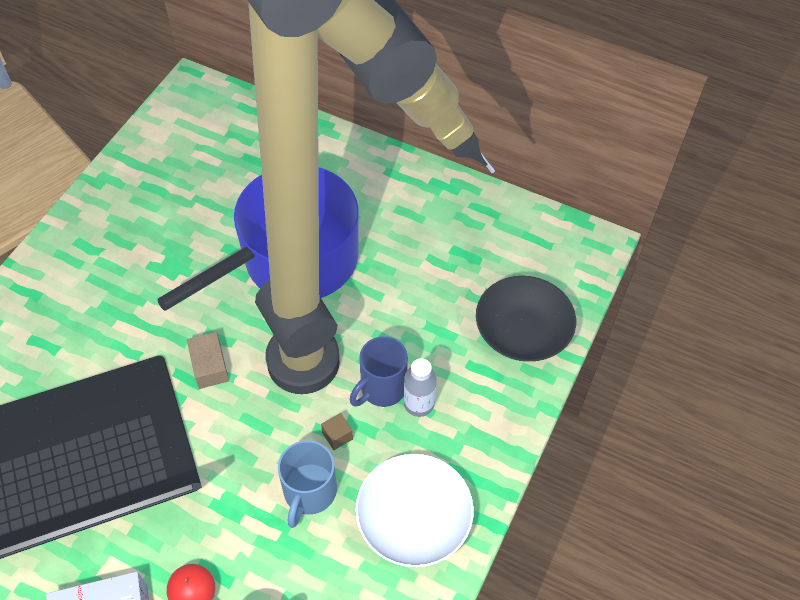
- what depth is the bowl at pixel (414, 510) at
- The bowl at pixel (414, 510) has a depth from the camera of 1.41m.
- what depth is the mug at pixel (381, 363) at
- The mug at pixel (381, 363) has a depth from the camera of 1.53m.
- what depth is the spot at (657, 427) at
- The spot at (657, 427) has a depth from the camera of 2.28m.
